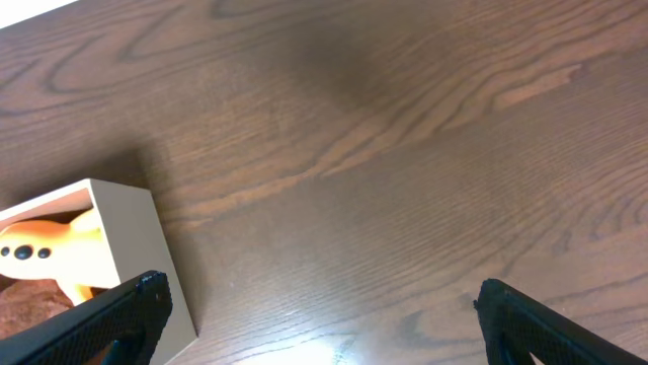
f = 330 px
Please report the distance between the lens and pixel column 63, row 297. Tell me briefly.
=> In this image, the depth of pixel column 63, row 297 is roughly 31.6 cm.
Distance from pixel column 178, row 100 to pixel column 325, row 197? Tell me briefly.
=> The distance separating pixel column 325, row 197 and pixel column 178, row 100 is roughly 22.4 cm.
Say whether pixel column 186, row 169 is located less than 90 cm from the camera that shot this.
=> Yes.
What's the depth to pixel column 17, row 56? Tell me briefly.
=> The distance between the lens and pixel column 17, row 56 is 43.5 cm.
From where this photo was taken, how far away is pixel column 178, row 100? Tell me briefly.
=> The depth of pixel column 178, row 100 is 41.6 cm.
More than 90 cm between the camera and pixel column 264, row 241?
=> No.
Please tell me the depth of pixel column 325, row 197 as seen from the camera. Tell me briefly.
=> From where the picture was taken, pixel column 325, row 197 is about 38.9 cm away.
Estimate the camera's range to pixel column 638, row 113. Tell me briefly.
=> In camera coordinates, pixel column 638, row 113 has a depth of 38.5 cm.
